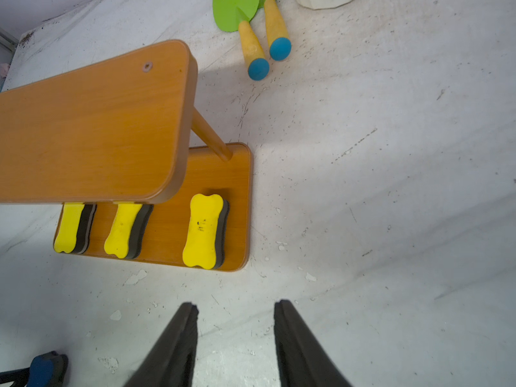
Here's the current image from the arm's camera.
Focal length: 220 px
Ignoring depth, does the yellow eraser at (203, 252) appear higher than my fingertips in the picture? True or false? true
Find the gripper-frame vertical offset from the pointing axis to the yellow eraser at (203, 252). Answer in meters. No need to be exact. down: 0.06 meters
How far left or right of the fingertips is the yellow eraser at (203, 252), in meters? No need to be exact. left: 0.03 meters
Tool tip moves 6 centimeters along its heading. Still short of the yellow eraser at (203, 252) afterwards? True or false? true
